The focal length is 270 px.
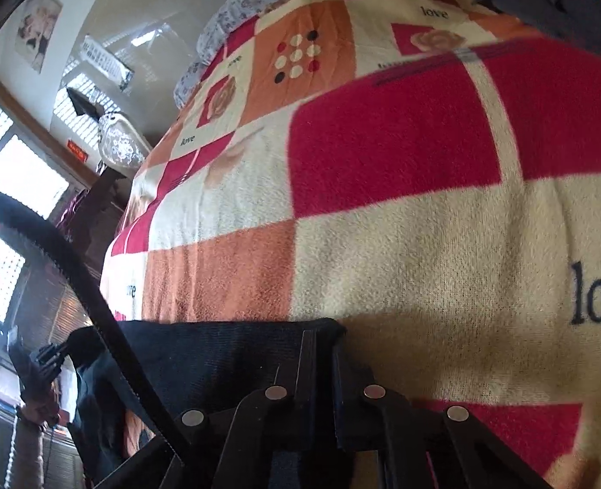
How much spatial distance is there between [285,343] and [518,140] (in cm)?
15.7

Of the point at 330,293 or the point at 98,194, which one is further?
the point at 98,194

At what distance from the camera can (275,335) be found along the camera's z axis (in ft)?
0.461

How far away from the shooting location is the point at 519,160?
86 millimetres

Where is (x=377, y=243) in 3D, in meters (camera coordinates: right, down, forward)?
(0.038, -0.001, 0.130)

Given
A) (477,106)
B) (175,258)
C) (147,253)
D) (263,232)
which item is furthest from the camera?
(147,253)

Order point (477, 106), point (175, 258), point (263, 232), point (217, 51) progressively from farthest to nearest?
point (217, 51) > point (175, 258) > point (263, 232) > point (477, 106)

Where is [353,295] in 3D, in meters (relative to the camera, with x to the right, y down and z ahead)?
(0.027, 0.026, 0.133)

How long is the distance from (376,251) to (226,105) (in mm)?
609

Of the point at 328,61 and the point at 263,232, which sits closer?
the point at 263,232

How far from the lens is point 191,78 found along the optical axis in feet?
2.751

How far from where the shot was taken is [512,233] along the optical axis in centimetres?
8.7

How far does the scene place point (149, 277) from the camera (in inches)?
11.84

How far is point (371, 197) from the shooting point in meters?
0.135

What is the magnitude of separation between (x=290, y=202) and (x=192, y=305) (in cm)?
13.5

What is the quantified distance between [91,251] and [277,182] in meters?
1.988

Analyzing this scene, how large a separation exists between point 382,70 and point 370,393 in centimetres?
18.0

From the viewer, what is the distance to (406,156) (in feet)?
0.404

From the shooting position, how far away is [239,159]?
0.702 ft

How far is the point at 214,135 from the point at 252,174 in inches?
17.29

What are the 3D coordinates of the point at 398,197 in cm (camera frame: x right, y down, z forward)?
(4.8, -2.4, 12.5)

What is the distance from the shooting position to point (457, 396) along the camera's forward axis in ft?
0.272

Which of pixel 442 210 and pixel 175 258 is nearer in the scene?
pixel 442 210
